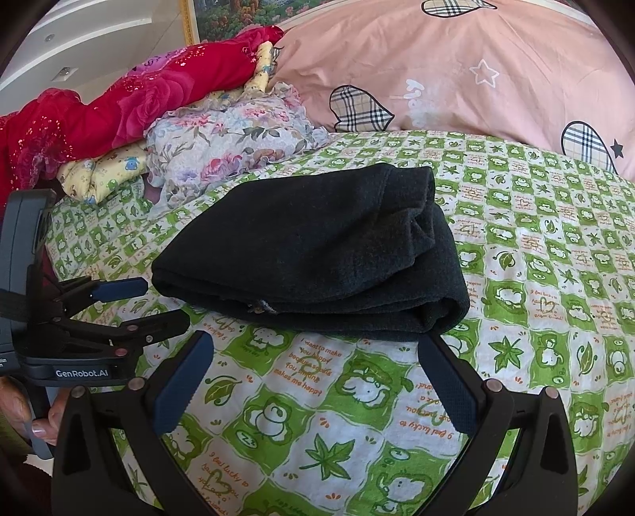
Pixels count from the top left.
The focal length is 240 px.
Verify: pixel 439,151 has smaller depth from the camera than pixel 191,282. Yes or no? No
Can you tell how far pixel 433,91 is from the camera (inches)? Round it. It's 14 inches away.
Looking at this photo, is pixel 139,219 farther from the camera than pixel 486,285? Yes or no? Yes
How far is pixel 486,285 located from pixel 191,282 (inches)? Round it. 9 inches or so.
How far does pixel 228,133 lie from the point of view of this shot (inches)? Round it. Depth: 19 inches.
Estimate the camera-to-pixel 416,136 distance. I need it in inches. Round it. I'd estimate 16 inches.
